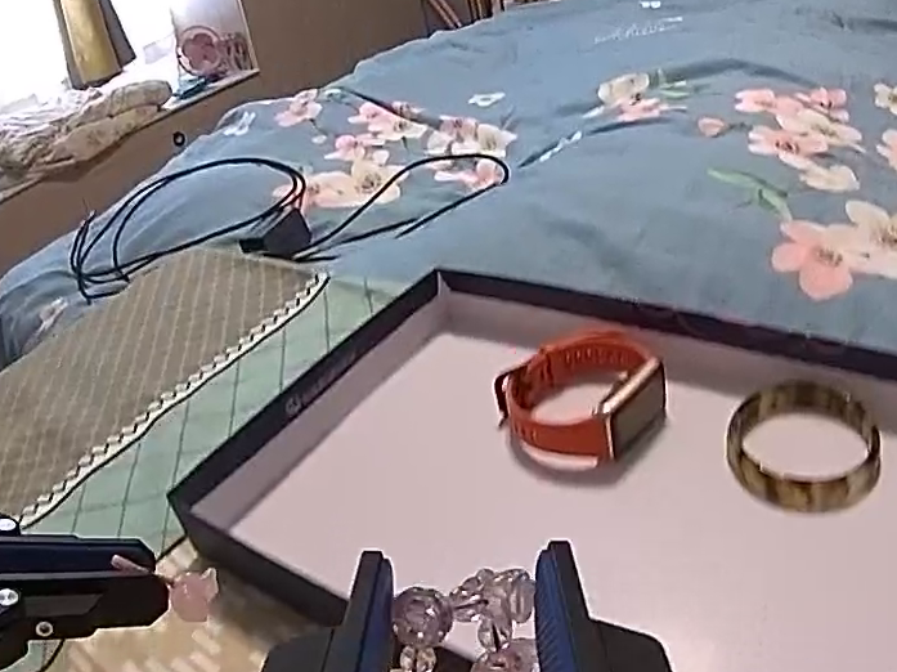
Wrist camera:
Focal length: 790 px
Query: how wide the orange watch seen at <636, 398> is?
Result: I'd estimate 6.6 cm.
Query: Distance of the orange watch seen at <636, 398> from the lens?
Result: The depth is 30.6 cm.
